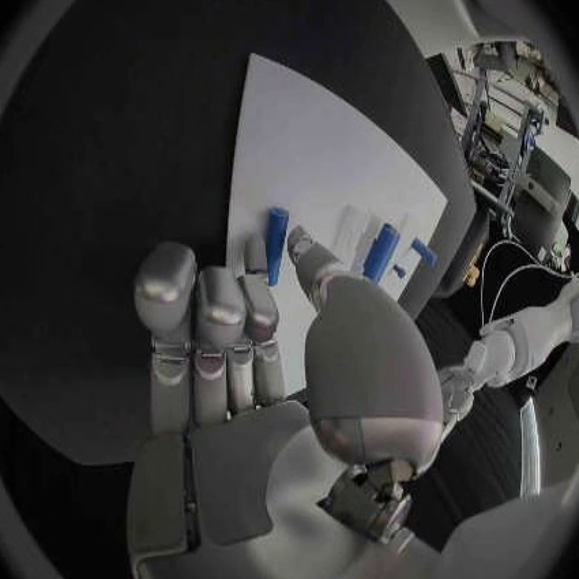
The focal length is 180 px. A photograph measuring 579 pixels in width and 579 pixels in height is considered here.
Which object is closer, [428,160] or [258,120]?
[258,120]

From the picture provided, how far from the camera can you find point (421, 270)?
0.381 metres

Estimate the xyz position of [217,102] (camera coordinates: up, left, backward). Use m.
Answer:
(0.087, 0.041, -0.080)

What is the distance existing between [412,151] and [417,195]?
2.35 inches

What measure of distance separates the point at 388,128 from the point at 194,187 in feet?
0.582

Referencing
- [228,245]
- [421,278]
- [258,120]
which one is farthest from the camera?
[421,278]

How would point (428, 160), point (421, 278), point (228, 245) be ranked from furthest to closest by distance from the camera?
point (421, 278) > point (428, 160) > point (228, 245)

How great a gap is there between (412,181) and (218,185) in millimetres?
227

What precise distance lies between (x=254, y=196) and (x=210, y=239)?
0.040 m

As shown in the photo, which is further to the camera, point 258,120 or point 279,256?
point 279,256

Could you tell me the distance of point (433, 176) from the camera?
212mm

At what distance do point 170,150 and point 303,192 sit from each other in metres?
0.097

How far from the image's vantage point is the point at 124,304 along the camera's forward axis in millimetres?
110

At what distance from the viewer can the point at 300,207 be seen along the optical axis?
0.142 metres

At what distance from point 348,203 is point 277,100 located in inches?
3.93

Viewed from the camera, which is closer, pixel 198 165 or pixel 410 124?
pixel 198 165

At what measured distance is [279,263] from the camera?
14.0cm

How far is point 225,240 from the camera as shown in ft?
0.429

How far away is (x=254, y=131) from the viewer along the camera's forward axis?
0.096 metres

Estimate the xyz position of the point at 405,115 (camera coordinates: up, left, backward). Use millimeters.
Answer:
(145, -120, -135)

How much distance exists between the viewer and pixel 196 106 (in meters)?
0.076

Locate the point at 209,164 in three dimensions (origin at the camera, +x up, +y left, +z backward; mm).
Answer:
(64, 50, -98)

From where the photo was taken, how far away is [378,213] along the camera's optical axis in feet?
0.620
